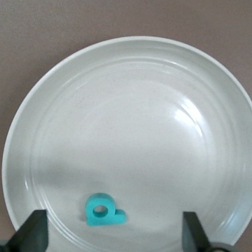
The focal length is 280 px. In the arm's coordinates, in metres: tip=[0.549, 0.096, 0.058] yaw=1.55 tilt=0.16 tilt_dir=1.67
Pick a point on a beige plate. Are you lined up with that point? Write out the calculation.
Beige plate: at (140, 106)
Going straight down, the gripper lands at: (109, 188)
Offset right in the picture ≈ 0.026 m
Offset up in the picture ≈ 0.066 m
Picture right, in the arm's axes = (cos(yaw), sin(yaw)) = (cos(1.55), sin(1.55)) = (0.021, 1.000)
Picture up, in the arm's axes = (-sin(yaw), cos(yaw)) = (-1.000, 0.021)
Move = offset right × picture right + offset up × picture up = 0.026 × (0.021, 1.000) + 0.066 × (-1.000, 0.021) = (-0.065, 0.027) m
New position = tip + move = (0.549, 0.096) + (-0.065, 0.027) = (0.484, 0.123) m
Length of the move = √((-0.065)² + 0.027²) = 0.070 m
Lined up (within 0.02 m)? 0.070 ≥ 0.02, so no
